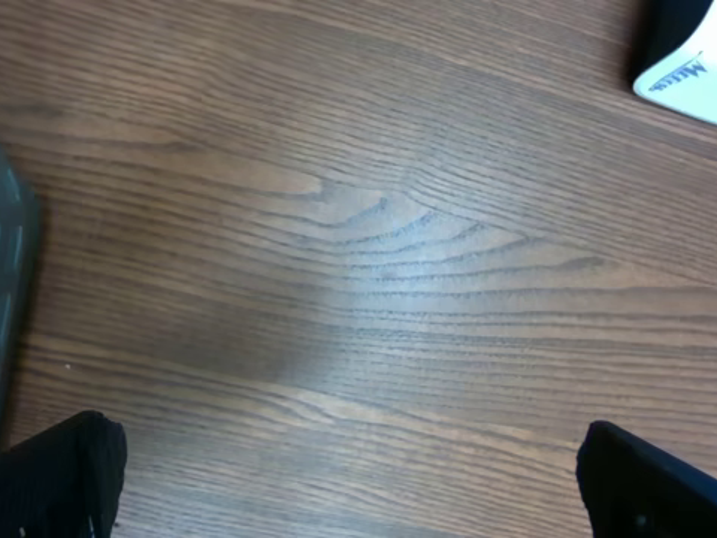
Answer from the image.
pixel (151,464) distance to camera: 27.3 cm
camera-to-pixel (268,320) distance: 28.0 cm
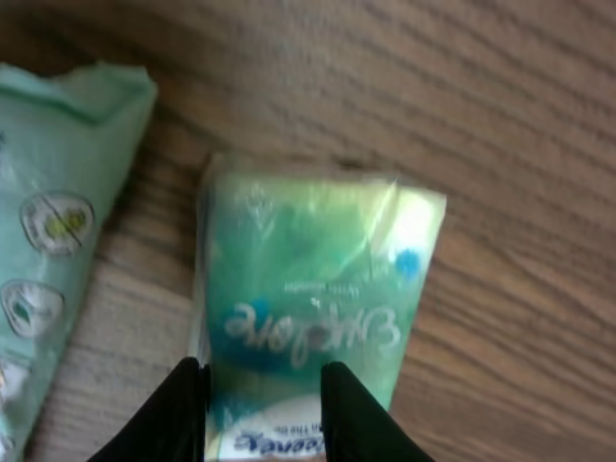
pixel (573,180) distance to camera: 13.6 cm
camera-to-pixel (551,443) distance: 17.4 cm
